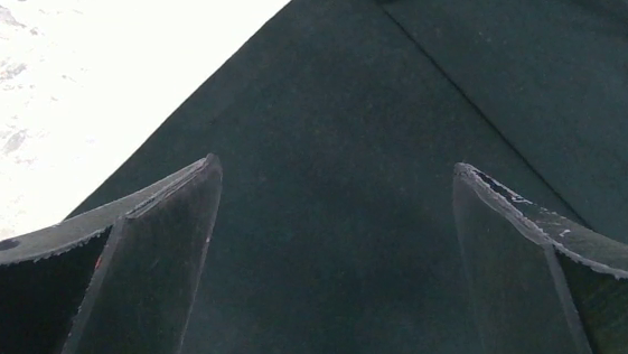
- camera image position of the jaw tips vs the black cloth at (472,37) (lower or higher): lower
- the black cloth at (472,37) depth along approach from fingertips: 15 cm
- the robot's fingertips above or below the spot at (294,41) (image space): below
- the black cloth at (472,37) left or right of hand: right
